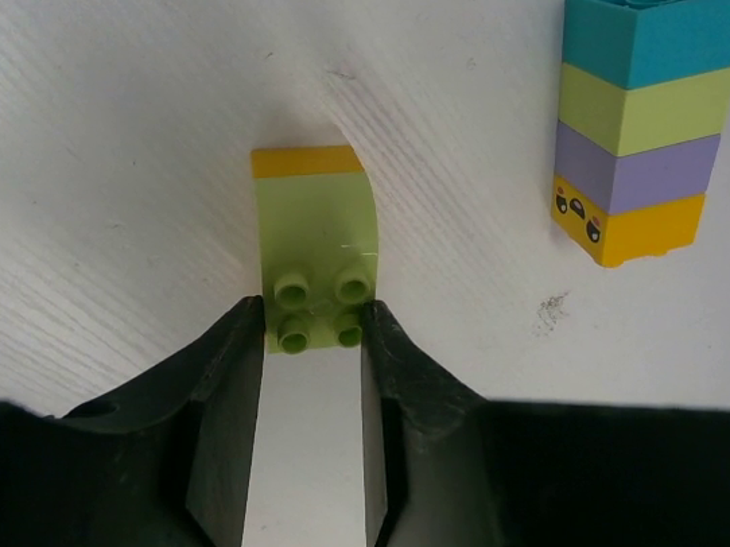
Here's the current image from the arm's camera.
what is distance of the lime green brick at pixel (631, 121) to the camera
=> 137 mm
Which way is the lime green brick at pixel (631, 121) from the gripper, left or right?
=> right
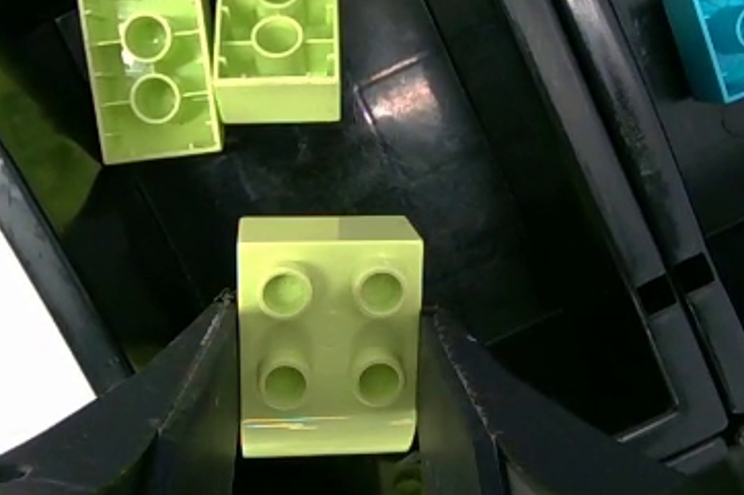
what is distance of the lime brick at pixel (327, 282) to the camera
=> 143 mm
